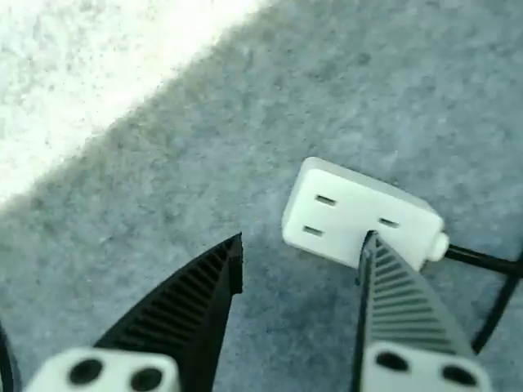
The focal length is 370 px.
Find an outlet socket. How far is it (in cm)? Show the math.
Location: (359, 216)
Edges: (289, 196), (445, 253)
Span in pixels = sqrt((445 - 289)^2 + (253 - 196)^2) = 166 px
Real span ≈ 5.9 cm
Depth = focal length * real span / span in pixels = 370 * 5.9 / 166 = 13.2 cm
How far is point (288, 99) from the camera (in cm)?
12.8
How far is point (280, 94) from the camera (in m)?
0.127
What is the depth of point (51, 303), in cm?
16.0
